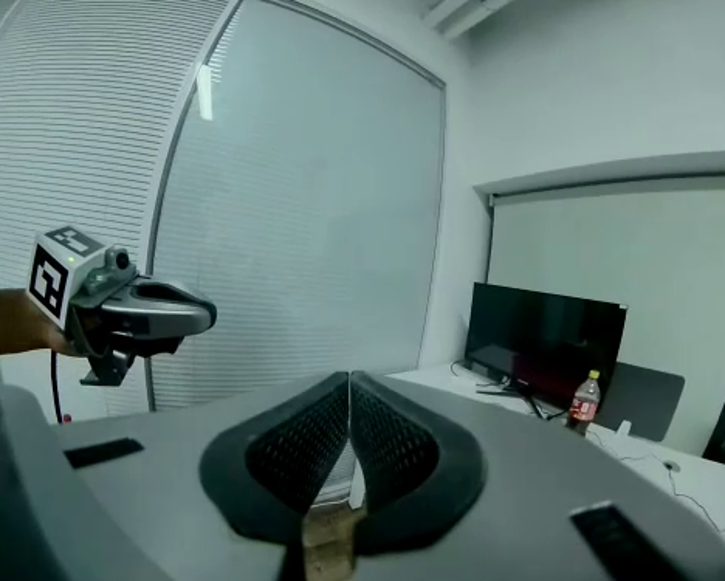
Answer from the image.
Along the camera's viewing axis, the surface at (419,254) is 107.7 centimeters out.
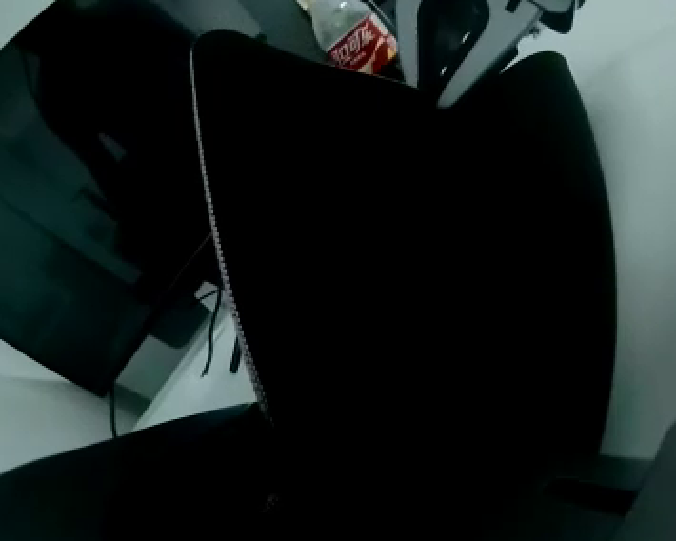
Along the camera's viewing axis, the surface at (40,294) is 22.4 centimeters out.
